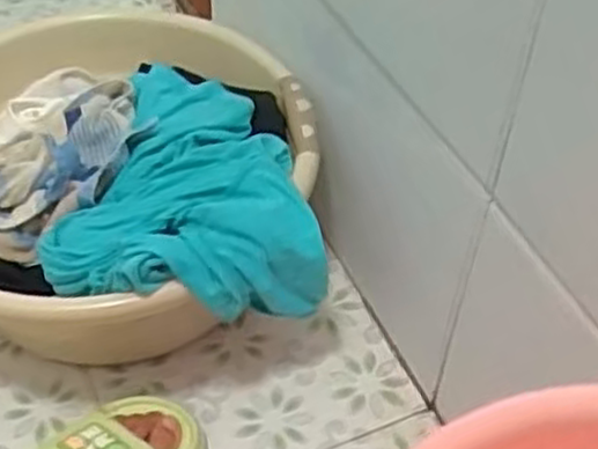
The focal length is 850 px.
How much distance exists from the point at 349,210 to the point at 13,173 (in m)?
0.37

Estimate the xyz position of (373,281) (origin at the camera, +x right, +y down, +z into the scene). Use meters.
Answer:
(0.087, 0.068, 1.008)

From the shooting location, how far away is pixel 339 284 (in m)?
0.92

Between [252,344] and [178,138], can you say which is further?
[252,344]

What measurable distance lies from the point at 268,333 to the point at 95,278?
8.68 inches

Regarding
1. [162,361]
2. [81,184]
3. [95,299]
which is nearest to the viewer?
[95,299]

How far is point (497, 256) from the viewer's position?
689 mm

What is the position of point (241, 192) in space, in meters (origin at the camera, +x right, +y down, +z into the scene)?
(-0.050, -0.028, 0.741)

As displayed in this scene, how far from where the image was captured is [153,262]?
687 millimetres

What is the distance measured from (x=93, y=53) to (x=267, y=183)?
320 mm

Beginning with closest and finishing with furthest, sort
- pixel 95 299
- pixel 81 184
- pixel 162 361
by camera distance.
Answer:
pixel 95 299, pixel 81 184, pixel 162 361

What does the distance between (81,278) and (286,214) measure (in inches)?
7.37

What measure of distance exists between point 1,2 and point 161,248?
774 millimetres

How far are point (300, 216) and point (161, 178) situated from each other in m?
0.14

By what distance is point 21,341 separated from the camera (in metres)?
0.85

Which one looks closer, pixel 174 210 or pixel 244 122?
pixel 174 210

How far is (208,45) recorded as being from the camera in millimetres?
927

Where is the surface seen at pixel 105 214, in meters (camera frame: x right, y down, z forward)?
(-0.176, -0.009, 0.776)

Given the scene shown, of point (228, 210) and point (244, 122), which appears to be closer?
point (228, 210)

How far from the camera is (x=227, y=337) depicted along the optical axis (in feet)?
2.90

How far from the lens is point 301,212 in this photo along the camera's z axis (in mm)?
736

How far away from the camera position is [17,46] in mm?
930

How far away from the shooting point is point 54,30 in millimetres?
947
